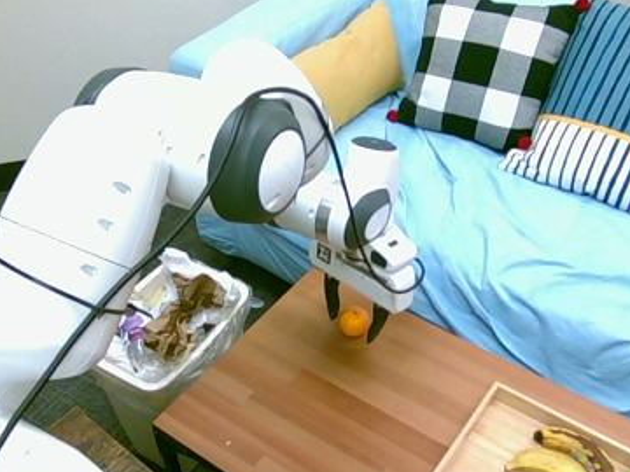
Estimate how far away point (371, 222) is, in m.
0.954
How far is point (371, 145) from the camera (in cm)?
98.8
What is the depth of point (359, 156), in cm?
98.1
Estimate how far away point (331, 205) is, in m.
0.953
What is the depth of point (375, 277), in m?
1.109
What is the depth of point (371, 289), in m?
1.124
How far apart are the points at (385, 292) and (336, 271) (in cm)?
10.6
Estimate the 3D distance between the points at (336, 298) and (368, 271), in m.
0.121
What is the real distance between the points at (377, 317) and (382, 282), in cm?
7.7
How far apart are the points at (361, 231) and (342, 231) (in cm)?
2.6
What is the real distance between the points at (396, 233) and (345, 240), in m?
0.159
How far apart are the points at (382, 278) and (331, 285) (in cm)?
13.3
